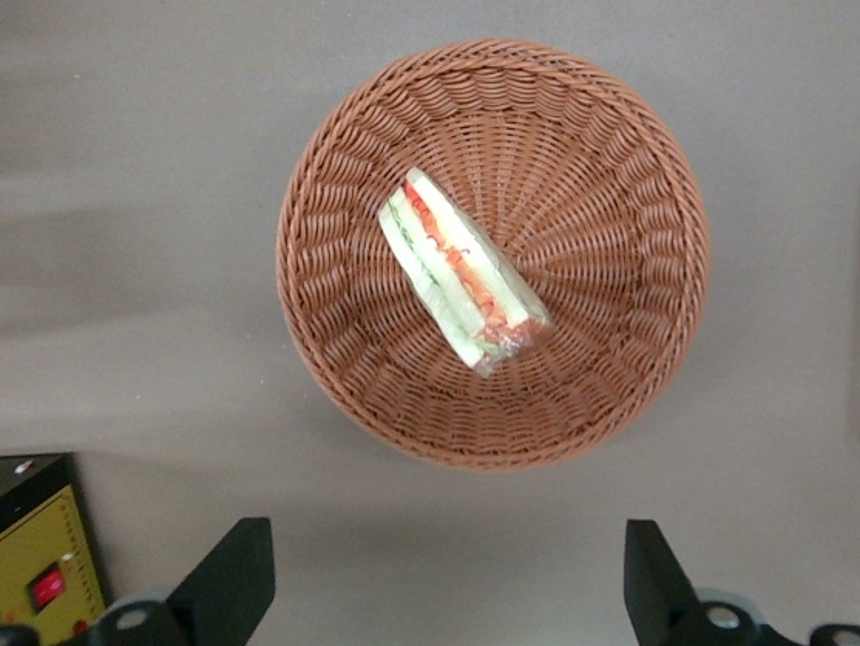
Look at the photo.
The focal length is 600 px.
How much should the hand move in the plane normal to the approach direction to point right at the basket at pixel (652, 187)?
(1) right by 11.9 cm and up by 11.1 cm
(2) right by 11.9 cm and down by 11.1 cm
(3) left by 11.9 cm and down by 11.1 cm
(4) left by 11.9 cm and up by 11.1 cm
(1) right by 11.9 cm and up by 11.1 cm
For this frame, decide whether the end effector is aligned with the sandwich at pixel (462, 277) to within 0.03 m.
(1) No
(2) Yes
(1) No
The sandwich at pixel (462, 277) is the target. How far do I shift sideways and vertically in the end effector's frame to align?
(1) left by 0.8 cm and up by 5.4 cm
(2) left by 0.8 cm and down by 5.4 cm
(1) left by 0.8 cm and up by 5.4 cm
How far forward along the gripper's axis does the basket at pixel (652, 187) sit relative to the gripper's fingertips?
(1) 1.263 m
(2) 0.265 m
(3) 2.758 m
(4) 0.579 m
(2) 0.265 m
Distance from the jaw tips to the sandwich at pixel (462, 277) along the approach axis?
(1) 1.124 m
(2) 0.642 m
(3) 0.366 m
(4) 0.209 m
(4) 0.209 m
